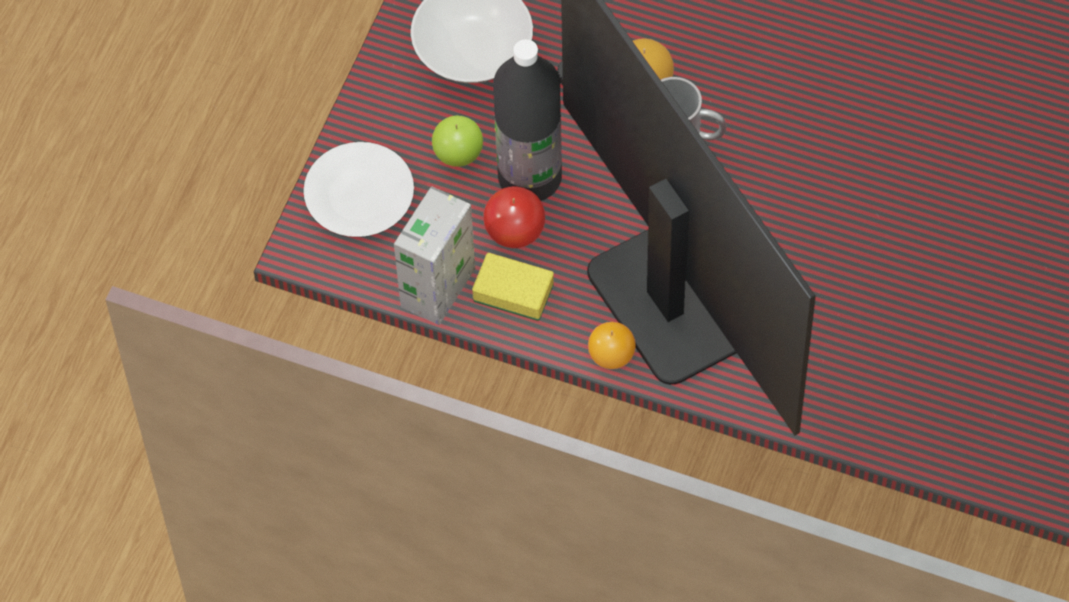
<question>How far does the camera sit from the sponge near (513, 286)?</question>
<answer>Approximately 4.42 m</answer>
<question>Next: the monitor near (695, 234) or the point at (121, 542), which is closer to the camera?</question>
<answer>The monitor near (695, 234)</answer>
<question>Find the depth of the box near (435, 255).</question>
<answer>Approximately 4.29 m</answer>
<question>Pick the farther one: the point at (139, 329) or the point at (637, 410).</question>
<answer>The point at (637, 410)</answer>
<question>camera to the bowl near (469, 36) distance pls</question>
<answer>Approximately 4.65 m</answer>
